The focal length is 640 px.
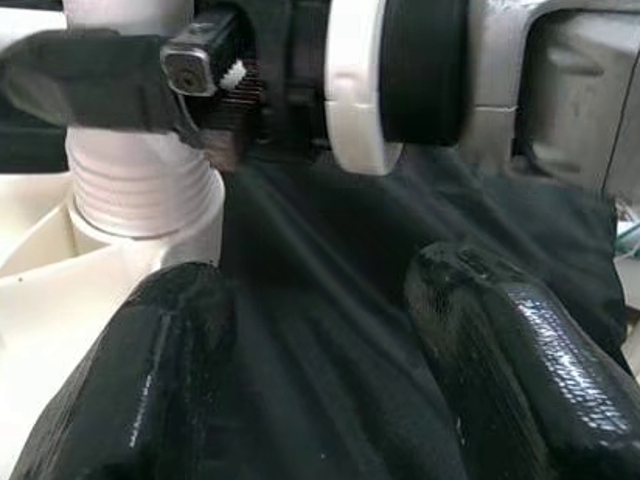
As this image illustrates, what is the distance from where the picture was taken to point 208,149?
0.447 ft

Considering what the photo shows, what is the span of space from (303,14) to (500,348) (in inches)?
3.15

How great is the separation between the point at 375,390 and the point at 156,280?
0.394 ft

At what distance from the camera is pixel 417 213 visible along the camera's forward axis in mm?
252

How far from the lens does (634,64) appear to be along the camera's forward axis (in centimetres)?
10.6

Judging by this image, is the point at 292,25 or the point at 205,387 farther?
the point at 292,25

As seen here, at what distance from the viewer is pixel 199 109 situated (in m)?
0.134

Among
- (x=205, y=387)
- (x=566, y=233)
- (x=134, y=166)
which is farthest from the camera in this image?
(x=566, y=233)

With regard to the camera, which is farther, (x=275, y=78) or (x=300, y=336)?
(x=300, y=336)

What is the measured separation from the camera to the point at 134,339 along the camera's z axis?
0.071m

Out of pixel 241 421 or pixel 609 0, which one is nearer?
pixel 609 0

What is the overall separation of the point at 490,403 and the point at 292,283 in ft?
0.486

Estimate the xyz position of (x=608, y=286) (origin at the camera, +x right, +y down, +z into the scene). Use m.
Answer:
(0.106, 0.017, 0.243)

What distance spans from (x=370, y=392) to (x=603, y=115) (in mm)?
111

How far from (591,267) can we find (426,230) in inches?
2.50

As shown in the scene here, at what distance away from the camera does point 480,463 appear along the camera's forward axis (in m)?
0.078

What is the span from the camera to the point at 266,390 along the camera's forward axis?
0.190m

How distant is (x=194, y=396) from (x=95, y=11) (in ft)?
0.387

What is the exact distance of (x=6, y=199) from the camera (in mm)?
202

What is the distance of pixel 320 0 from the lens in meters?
0.123

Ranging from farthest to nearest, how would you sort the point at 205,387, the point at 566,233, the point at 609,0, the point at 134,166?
the point at 566,233 > the point at 134,166 > the point at 609,0 > the point at 205,387

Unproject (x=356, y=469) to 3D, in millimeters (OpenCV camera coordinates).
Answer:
(9, 63, 179)

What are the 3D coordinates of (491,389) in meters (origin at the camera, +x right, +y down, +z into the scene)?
(0.019, 0.017, 0.074)
